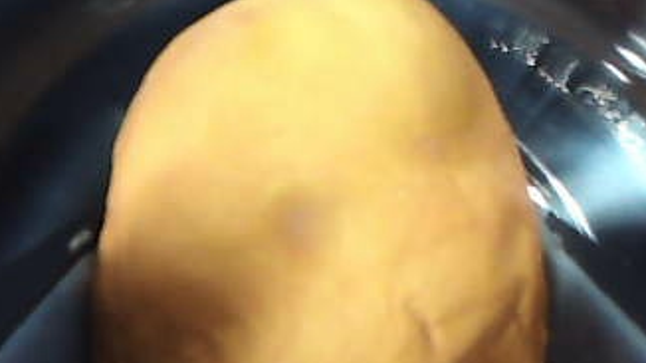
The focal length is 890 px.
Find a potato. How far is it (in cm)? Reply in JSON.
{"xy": [318, 288], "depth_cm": 9.2}
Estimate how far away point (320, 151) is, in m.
0.098
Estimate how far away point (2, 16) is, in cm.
19.4
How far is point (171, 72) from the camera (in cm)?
11.1
